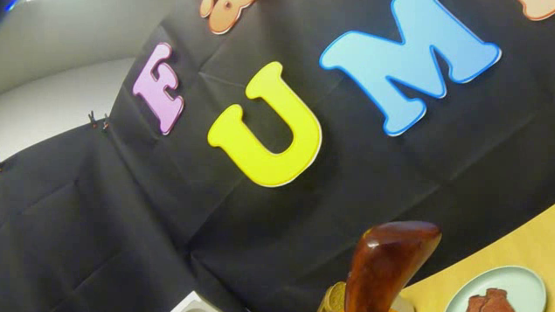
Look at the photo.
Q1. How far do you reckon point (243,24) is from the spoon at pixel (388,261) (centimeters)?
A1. The distance is about 85.8 cm.

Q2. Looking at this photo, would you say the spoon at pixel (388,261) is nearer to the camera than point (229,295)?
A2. yep

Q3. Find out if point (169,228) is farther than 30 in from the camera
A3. yep

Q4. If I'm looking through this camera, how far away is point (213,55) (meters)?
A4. 0.829 m, roughly.

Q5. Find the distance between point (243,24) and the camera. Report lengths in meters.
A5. The depth is 0.764 m.

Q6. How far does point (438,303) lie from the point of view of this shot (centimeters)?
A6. Close to 45.4 cm.

